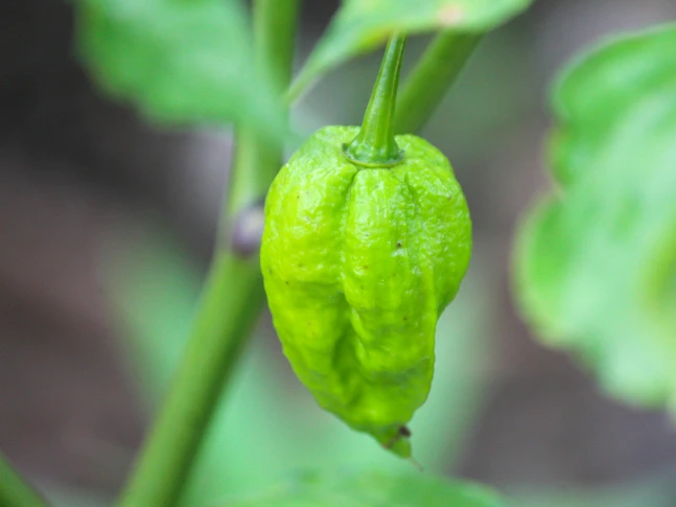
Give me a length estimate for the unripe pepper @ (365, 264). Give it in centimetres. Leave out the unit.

5.6

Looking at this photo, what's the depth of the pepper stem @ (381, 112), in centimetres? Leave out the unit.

21.7

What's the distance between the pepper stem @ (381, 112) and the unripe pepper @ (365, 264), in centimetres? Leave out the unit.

2.2

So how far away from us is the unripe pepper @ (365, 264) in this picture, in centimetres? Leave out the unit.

21.4

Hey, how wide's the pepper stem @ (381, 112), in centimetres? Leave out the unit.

0.4

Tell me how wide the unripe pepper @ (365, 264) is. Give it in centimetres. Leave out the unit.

2.9

